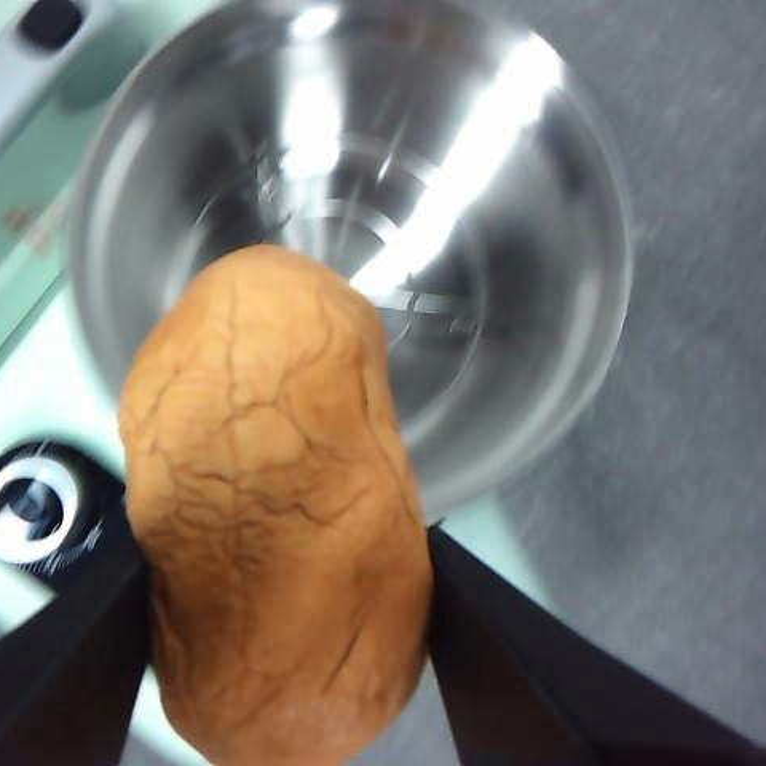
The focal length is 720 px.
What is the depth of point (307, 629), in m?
0.10
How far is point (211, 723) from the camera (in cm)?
10.1
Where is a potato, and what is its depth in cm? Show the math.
Location: (275, 509)
Opposite edges: (135, 531), (414, 484)
Size in the image = √((414 - 135)² + (531 - 484)²) = 283 px
Physical size ≈ 4.2 cm
Depth = focal length × physical size / size in the image = 720 × 4.2 / 283 = 10.7 cm
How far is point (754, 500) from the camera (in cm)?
33.4
